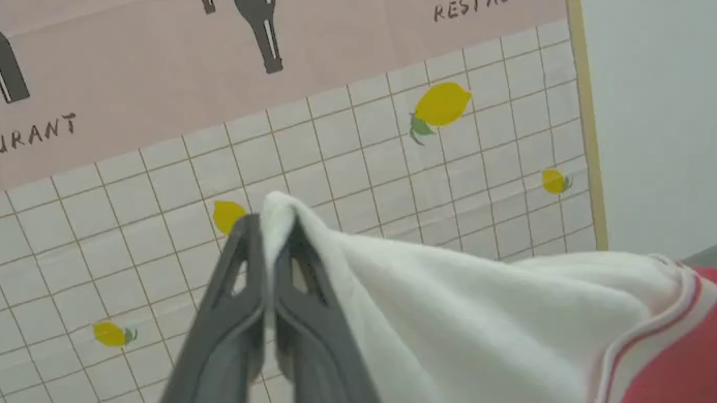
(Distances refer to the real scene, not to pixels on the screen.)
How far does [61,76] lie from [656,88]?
0.940 metres

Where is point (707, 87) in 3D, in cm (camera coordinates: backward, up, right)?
(-100.3, 20.1, 60.1)

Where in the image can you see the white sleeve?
[469, 327]

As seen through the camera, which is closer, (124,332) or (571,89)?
(124,332)

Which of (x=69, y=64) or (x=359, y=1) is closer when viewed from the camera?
(x=69, y=64)

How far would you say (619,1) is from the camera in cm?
88.3

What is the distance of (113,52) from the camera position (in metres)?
0.482

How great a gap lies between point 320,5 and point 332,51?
51mm

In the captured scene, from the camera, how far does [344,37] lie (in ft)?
1.892

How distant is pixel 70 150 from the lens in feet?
1.594

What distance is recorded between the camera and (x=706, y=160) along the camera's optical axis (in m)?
1.052

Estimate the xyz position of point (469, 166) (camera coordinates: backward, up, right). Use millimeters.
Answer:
(-676, 44, 135)

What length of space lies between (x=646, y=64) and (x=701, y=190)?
29.3cm

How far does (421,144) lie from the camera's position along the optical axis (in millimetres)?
644

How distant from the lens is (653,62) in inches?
37.07

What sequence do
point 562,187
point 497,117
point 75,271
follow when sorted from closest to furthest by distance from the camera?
point 75,271 → point 497,117 → point 562,187

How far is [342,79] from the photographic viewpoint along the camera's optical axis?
58.7cm

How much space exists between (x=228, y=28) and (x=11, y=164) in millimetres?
273
